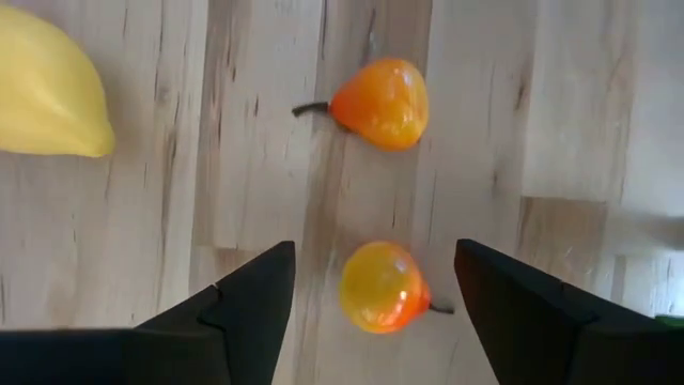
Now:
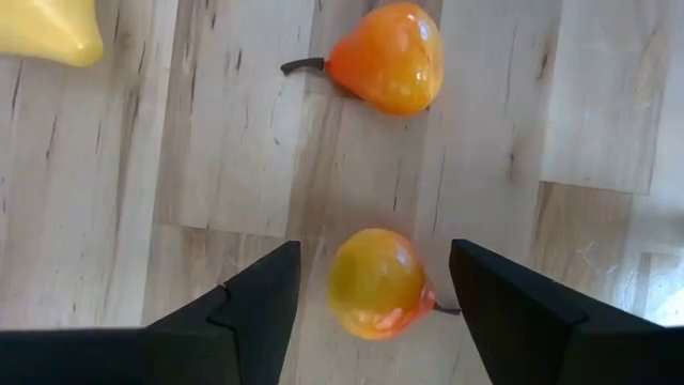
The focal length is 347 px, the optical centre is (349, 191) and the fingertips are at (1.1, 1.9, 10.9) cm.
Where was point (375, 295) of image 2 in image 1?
[379, 298]
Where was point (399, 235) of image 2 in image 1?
[398, 247]
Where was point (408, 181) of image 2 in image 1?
[404, 201]
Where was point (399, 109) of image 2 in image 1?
[391, 145]
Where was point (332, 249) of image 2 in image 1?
[342, 260]
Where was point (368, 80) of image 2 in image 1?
[364, 123]
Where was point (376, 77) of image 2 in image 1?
[371, 120]
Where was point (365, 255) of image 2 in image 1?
[369, 264]
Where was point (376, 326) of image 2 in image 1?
[381, 324]
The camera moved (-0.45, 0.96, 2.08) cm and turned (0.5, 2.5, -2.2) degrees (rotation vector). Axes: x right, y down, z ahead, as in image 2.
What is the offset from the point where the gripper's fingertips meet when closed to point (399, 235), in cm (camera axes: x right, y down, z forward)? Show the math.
Same point in image 1: (398, 247)
Lens distortion: small
Corrected for the turn = (398, 247) rotated by (-0.5, -2.5, 2.2) degrees = (380, 251)
Disparity in x = 380 - 399 = -19 px
Pixels from centre = 380 - 349 = 31 px
Depth = (focal length * move right - pixels from centre * move ahead) / disparity = (347 * (-0.45) - 31 * 2.08) / (-19) = (-156.15 - 64.48) / (-19) = -220.63 / (-19) = 11.6 cm
Right of the camera = (x - centre x) * depth / focal length = (399 - 349) * 11.6 / 347 = 1.7 cm
Down from the camera = (y - centre y) * depth / focal length = (235 - 191) * 11.6 / 347 = 1.5 cm
Offset = (right, down, depth) - fingertips = (1.7, 1.5, 11.6) - (1.1, 1.9, 10.9) = (0.6, -0.4, 0.7) cm
Between the fingers? maybe
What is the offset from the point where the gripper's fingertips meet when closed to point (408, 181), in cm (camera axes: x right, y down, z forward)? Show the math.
Same point in image 1: (404, 201)
Lens distortion: small
Corrected for the turn = (404, 201) rotated by (-0.5, -2.5, 2.2) degrees = (388, 206)
Disparity in y = 206 - 181 = 25 px
Pixels from centre = 206 - 191 = 15 px
Depth = (focal length * move down - pixels from centre * move ahead) / disparity = (347 * 0.96 - 15 * 2.08) / 25 = (333.12 - 31.2) / 25 = 301.92 / 25 = 12.1 cm
Right of the camera = (x - centre x) * depth / focal length = (408 - 349) * 12.1 / 347 = 2.1 cm
Down from the camera = (y - centre y) * depth / focal length = (181 - 191) * 12.1 / 347 = -0.3 cm
Offset = (right, down, depth) - fingertips = (2.1, -0.3, 12.1) - (1.1, 1.9, 10.9) = (1.0, -2.2, 1.2) cm
Between the fingers? no
